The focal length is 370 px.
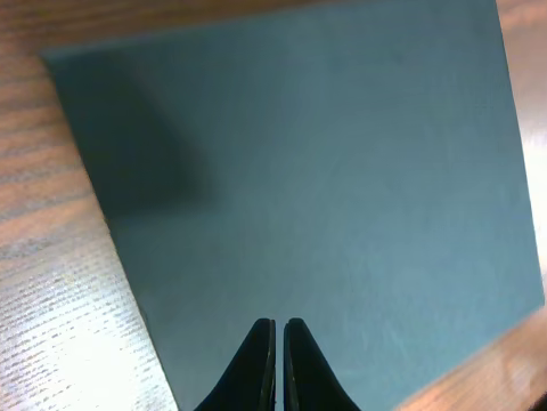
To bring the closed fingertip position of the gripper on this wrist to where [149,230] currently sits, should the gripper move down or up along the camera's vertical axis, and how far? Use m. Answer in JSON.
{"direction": "up", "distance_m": 0.025}

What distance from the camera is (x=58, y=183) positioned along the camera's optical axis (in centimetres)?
18.8

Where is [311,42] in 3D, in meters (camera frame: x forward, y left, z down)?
(0.138, -0.014, -0.061)

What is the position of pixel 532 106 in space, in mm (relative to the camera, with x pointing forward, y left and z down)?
(329, -235, -89)

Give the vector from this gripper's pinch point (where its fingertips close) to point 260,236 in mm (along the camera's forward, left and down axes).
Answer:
(44, 5, -22)

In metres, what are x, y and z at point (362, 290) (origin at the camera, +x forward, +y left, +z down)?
(0.159, -0.039, 0.037)

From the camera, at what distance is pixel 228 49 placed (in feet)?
0.416

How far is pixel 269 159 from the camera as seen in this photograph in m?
0.137

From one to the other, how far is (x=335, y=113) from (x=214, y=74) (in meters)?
0.049

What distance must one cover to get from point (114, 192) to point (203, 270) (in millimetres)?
40

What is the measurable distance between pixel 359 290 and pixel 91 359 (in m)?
0.154

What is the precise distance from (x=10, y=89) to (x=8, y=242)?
74 millimetres

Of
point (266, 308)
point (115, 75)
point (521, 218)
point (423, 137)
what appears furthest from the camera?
point (521, 218)

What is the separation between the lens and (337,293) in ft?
0.505

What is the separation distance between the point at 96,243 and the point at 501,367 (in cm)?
38.8

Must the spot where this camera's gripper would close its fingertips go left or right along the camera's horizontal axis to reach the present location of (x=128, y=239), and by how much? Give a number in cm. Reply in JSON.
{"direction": "left", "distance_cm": 4.8}

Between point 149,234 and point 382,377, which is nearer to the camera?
point 149,234

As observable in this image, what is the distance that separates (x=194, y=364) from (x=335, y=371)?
6.3 cm

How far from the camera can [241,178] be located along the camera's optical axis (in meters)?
0.134

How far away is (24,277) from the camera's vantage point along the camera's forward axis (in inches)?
7.39

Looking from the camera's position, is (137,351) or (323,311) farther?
(137,351)

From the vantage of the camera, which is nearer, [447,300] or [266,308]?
[266,308]

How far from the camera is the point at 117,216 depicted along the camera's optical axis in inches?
4.75

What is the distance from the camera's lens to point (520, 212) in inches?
7.72

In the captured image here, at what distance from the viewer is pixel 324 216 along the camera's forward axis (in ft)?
0.488

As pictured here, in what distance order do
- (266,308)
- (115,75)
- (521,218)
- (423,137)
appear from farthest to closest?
1. (521,218)
2. (423,137)
3. (266,308)
4. (115,75)

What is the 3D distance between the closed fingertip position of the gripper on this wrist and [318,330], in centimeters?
6.3
